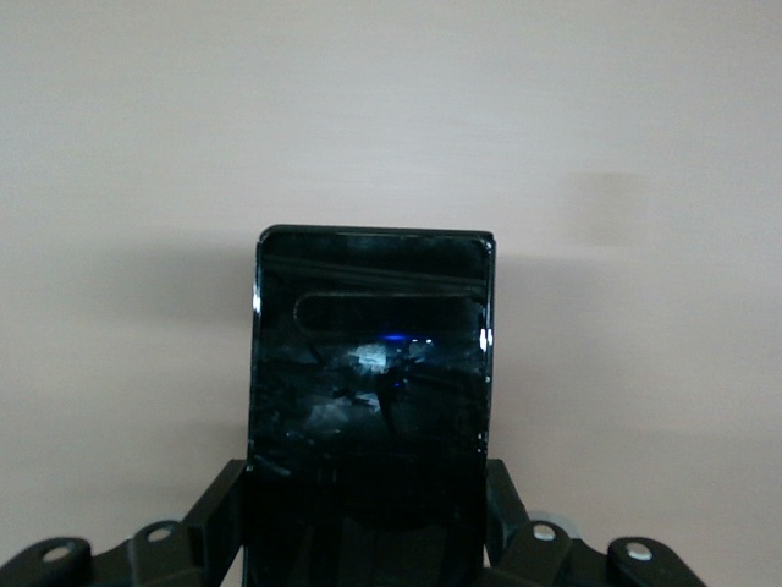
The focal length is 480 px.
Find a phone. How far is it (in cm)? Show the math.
Location: (370, 382)
Opposite edges: (250, 404), (488, 412)
Apparent size = √((488 - 250)² + (412 - 404)²) = 238 px
Actual size ≈ 6.7 cm
Depth = focal length × actual size / apparent size = 480 × 6.7 / 238 = 13.5 cm
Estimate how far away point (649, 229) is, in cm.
19.3
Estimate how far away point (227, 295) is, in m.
0.194
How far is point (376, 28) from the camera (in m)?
0.178
